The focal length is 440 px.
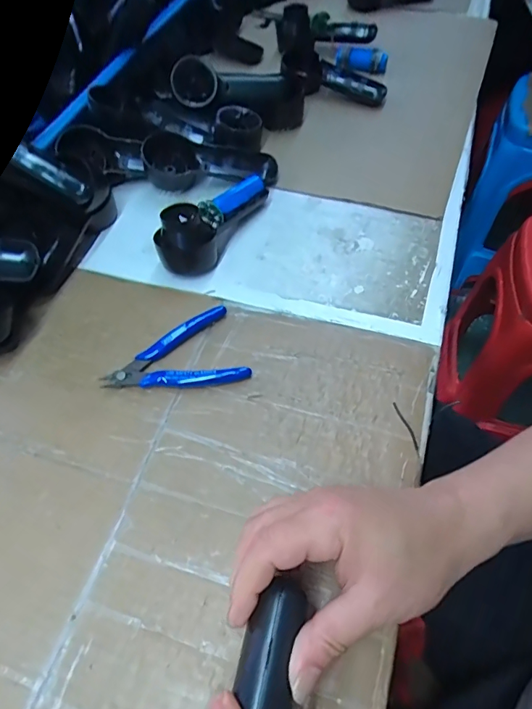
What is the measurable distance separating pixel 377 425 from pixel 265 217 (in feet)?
0.868

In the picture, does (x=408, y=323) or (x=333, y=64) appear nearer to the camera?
(x=408, y=323)

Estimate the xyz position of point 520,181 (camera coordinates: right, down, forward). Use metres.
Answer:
(0.612, -0.416, 1.056)

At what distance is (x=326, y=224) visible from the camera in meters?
0.473

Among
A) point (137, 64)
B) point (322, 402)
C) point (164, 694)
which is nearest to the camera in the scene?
point (164, 694)

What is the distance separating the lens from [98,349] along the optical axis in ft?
1.317

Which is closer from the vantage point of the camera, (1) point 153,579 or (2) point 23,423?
(1) point 153,579

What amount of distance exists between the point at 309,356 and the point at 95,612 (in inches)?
9.62

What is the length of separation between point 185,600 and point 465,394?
821mm

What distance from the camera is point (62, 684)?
0.871ft

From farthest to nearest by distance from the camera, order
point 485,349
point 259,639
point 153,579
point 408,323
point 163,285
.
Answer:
point 485,349 > point 163,285 > point 408,323 > point 153,579 > point 259,639

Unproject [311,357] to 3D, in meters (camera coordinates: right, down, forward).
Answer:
(0.040, 0.003, 0.383)

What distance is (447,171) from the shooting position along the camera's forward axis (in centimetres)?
67.9

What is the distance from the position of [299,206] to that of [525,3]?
3.203 feet

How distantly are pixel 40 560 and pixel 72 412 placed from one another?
11.4 cm

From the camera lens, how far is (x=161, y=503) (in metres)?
0.321

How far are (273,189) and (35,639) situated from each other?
46.9 centimetres

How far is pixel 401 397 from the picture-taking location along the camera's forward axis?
0.358m

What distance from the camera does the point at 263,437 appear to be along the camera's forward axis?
34.5cm

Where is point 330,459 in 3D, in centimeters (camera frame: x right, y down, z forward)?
(4.9, 7.9, 33.2)

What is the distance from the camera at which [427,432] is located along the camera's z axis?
34.2cm

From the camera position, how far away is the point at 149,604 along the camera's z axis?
0.286m
